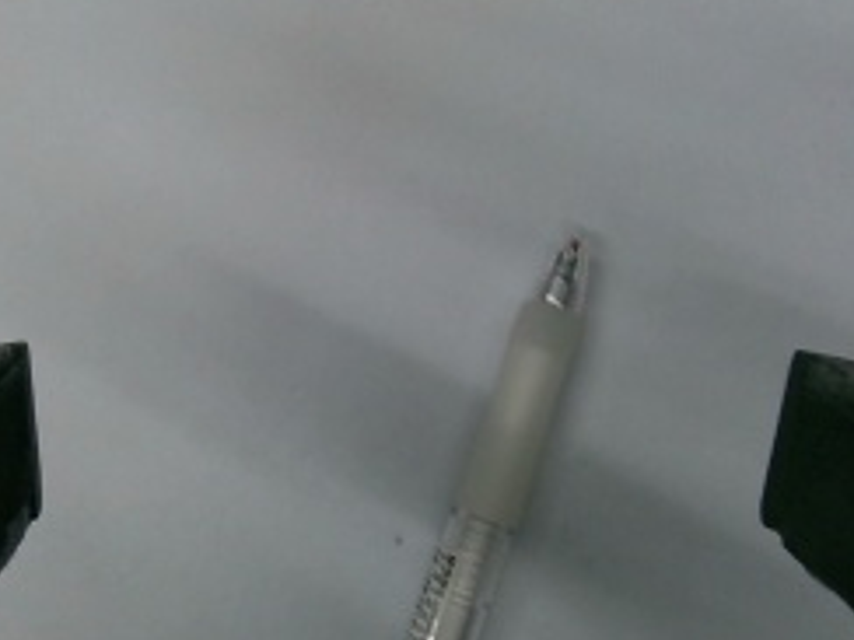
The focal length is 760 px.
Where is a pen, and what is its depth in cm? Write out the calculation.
Position in the image: (498, 477)
Edge pixels: (462, 477), (525, 498)
Size in the image = sqrt((525 - 462)^2 + (498 - 477)^2) = 66 px
Physical size ≈ 1.1 cm
Distance from the camera = focal length * physical size / size in the image = 760 * 1.1 / 66 = 12.7 cm
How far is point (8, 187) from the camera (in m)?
0.168
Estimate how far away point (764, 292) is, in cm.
13.1
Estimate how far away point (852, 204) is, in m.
0.131
